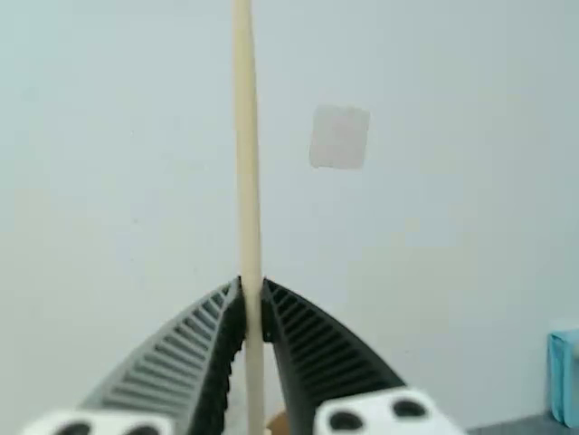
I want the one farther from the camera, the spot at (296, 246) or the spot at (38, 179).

the spot at (296, 246)

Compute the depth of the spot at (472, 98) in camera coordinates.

42.5 cm

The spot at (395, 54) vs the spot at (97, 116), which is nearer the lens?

the spot at (97, 116)

